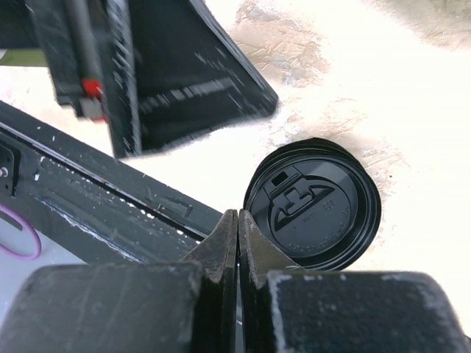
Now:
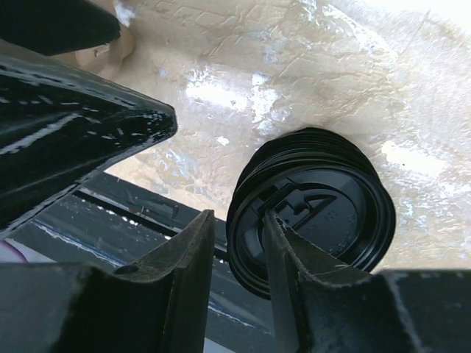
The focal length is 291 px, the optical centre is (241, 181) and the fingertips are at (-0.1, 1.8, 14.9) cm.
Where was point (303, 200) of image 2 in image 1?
[307, 188]
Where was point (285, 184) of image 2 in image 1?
[293, 174]
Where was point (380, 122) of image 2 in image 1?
[372, 139]
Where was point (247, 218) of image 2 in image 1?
[260, 199]
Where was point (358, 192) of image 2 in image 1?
[352, 188]
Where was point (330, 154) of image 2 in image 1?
[333, 151]
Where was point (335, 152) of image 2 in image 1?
[337, 152]
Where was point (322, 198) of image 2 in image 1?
[323, 187]
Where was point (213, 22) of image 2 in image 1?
[246, 51]
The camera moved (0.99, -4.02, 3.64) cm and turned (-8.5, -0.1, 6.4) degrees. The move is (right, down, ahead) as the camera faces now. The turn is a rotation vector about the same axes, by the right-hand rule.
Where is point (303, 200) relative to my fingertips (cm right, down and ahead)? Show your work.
In image 1: (307, 188)
Lens distortion: small
Without the rotation = (307, 188) rotated by (8.5, 0.1, -6.4) degrees = (306, 137)
Parallax in y = 137 − 200 = -63 px
Pixels from centre = 137 − 181 = -44 px
Depth = (focal length × move down − pixels from centre × move ahead) ÷ parallax = (291 × (-4.02) − (-44) × 3.64) ÷ (-63) = (-1169.82 − (-160.16)) ÷ (-63) = -1009.66 ÷ (-63) = 16.0 cm
Right of the camera = (x − centre x) × depth ÷ focal length = (303 − 241) × 16.0 ÷ 291 = 3.4 cm
Down from the camera = (y − centre y) × depth ÷ focal length = (200 − 181) × 16.0 ÷ 291 = 1.0 cm
Offset = (right, down, depth) − fingertips = (3.4, 1.0, 16.0) − (-0.1, 1.8, 14.9) = (3.5, -0.8, 1.1) cm
Between the fingers? maybe
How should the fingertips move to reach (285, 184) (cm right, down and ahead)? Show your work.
In image 1: (293, 174)
Lens distortion: small
Without the rotation = (293, 174) rotated by (8.5, 0.1, -6.4) degrees = (291, 124)
Parallax in y = 124 − 184 = -60 px
Pixels from centre = 124 − 181 = -57 px
Depth = (focal length × move down − pixels from centre × move ahead) ÷ parallax = (291 × (-4.02) − (-57) × 3.64) ÷ (-60) = (-1169.82 − (-207.48)) ÷ (-60) = -962.34 ÷ (-60) = 16.0 cm
Right of the camera = (x − centre x) × depth ÷ focal length = (285 − 241) × 16.0 ÷ 291 = 2.4 cm
Down from the camera = (y − centre y) × depth ÷ focal length = (184 − 181) × 16.0 ÷ 291 = 0.2 cm
Offset = (right, down, depth) − fingertips = (2.4, 0.2, 16.0) − (-0.1, 1.8, 14.9) = (2.5, -1.6, 1.1) cm
Between the fingers? no
